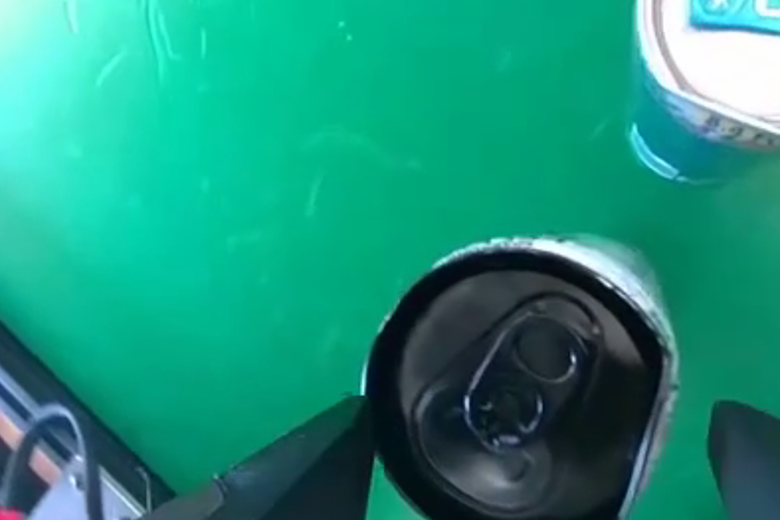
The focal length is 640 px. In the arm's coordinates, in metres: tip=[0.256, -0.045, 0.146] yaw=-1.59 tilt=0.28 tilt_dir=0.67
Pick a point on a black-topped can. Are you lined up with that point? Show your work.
Black-topped can: at (519, 424)
Spot straight below the gripper: (544, 425)
Gap right in the image ≈ -0.005 m
Gap up in the image ≈ 0.000 m
Image right, in the arm's axes = (cos(yaw), sin(yaw)) = (cos(-1.59), sin(-1.59)) = (-0.019, -1.000)
Image up, in the arm's axes = (-sin(yaw), cos(yaw)) = (1.000, -0.019)
Move = gap right × image right + gap up × image up = -0.005 × (-0.019, -1.000) + 0.000 × (1.000, -0.019) = (0.000, 0.005) m
Goal = tip + move = (0.256, -0.045) + (0.000, 0.005) = (0.256, -0.040) m
Distance to move = √(0.000² + 0.005²) = 0.005 m
Lined up (within 0.02 m)? 0.005 < 0.02, so yes
